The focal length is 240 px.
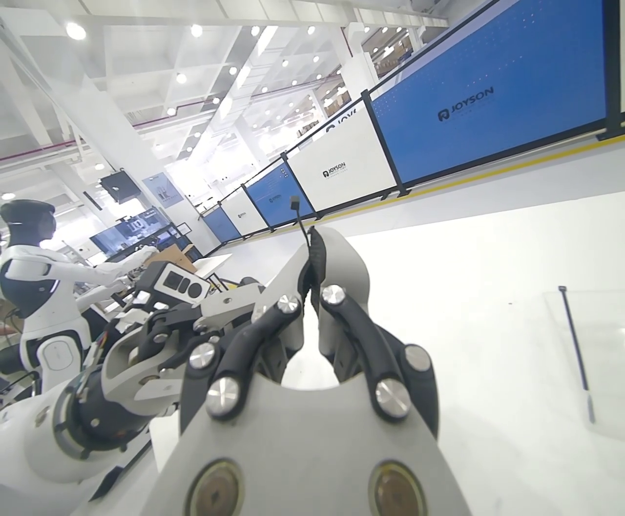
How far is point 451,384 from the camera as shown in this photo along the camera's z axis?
0.214 meters

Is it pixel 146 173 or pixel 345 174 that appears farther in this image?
pixel 146 173

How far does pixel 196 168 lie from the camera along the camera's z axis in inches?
217.48

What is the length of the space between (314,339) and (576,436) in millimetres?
279

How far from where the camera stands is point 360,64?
4.575 meters

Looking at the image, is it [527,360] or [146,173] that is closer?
[527,360]

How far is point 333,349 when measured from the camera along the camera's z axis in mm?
91

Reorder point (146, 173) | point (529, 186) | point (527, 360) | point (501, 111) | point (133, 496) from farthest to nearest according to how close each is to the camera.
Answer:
point (146, 173) → point (501, 111) → point (529, 186) → point (133, 496) → point (527, 360)

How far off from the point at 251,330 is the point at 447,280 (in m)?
0.328

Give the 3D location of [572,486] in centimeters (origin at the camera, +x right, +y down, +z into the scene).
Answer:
(15.8, 14.8, 13.2)

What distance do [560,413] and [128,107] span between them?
259.66 inches

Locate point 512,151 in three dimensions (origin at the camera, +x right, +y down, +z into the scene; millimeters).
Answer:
(1598, -786, 1809)

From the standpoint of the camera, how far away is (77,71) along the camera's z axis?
3514 mm

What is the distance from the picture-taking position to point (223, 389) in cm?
5.9

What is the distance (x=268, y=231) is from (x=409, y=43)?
4855 millimetres

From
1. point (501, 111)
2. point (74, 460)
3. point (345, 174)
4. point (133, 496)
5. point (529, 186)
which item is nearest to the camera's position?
point (74, 460)

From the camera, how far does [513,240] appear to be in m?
0.320

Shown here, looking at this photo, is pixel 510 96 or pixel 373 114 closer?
pixel 510 96

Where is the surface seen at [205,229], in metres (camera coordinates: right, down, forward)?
(-2.558, -0.422, 5.026)

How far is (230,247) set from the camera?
4904 millimetres

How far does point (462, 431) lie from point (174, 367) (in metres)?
0.234

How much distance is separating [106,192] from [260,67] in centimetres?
418.8

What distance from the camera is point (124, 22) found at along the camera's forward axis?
346.1 centimetres
